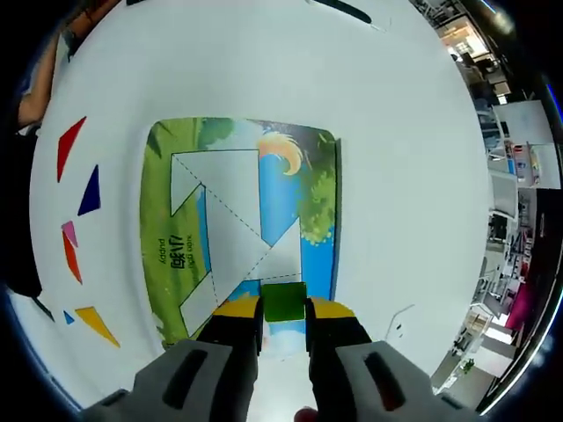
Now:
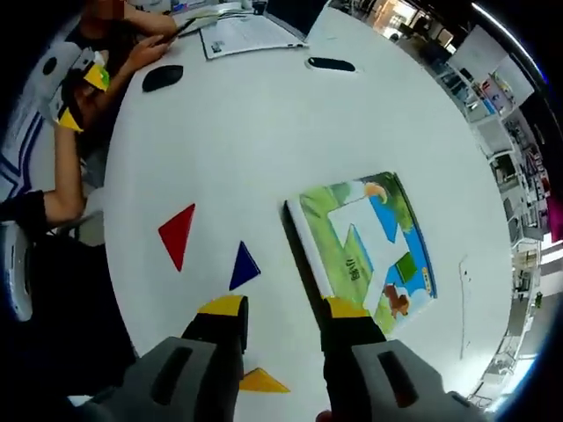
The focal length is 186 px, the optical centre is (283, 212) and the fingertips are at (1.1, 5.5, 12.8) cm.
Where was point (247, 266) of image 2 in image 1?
[94, 196]
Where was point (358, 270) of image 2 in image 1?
[184, 258]
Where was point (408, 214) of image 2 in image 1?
[331, 212]
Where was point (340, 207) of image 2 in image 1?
[198, 151]
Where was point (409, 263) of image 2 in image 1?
[293, 292]
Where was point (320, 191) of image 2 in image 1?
[187, 121]
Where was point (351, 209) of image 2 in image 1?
[214, 161]
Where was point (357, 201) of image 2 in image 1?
[233, 153]
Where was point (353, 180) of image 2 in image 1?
[248, 120]
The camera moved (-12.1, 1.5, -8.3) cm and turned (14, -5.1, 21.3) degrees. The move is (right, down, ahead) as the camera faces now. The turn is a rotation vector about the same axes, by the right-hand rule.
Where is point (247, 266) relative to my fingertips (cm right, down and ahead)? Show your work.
In image 1: (94, 196)
Lens distortion: too large to triangulate
Estimated depth ≈ 19.9 cm
Right of the camera ≈ -4.1 cm
Down from the camera ≈ 6.0 cm
From the fingertips = (right, down, depth) - fingertips = (-4.1, 6.0, 19.9) - (1.1, 5.5, 12.8) = (-5.2, 0.5, 7.1) cm
Would the fingertips close on that exact spot? no
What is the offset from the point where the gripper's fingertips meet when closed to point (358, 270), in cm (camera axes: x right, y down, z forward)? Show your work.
In image 1: (184, 258)
Lens distortion: too large to triangulate
Estimated depth ≈ 18.9 cm
Right of the camera ≈ 8.3 cm
Down from the camera ≈ 6.5 cm
From the fingertips = (right, down, depth) - fingertips = (8.3, 6.5, 18.9) - (1.1, 5.5, 12.8) = (7.2, 1.0, 6.1) cm
Would the fingertips close on that exact spot? no
